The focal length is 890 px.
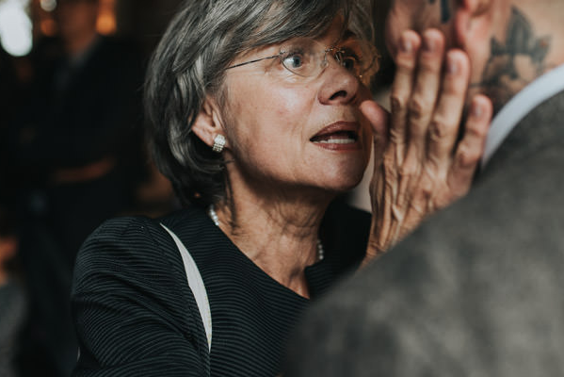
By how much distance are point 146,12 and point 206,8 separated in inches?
190

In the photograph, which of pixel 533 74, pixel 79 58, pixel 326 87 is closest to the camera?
pixel 533 74

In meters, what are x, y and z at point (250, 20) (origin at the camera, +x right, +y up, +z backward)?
(-0.05, 0.28, -1.52)

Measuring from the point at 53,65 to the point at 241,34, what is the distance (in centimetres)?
229

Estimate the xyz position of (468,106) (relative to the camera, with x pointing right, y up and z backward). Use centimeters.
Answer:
(20, 9, -94)

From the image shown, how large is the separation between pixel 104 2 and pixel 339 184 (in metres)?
5.14

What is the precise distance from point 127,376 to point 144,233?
272mm

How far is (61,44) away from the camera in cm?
396

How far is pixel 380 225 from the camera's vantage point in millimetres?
1181

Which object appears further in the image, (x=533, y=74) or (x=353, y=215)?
(x=353, y=215)

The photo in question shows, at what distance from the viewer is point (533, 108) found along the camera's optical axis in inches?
32.9

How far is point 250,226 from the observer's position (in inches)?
62.9

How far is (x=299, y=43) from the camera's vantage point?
1.55m

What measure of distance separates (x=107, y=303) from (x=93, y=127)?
2096 millimetres

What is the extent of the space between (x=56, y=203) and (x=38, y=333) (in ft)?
2.38

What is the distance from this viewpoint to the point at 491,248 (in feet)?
2.25

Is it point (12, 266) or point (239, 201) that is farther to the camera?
point (12, 266)

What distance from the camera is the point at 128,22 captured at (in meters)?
6.23

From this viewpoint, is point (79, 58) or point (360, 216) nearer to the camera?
point (360, 216)

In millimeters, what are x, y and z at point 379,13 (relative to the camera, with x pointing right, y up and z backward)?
(638, 1137, -5829)

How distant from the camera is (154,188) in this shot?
394 centimetres

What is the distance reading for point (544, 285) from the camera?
67 centimetres

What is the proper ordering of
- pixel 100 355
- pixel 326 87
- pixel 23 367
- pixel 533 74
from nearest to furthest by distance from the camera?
pixel 533 74 < pixel 100 355 < pixel 326 87 < pixel 23 367
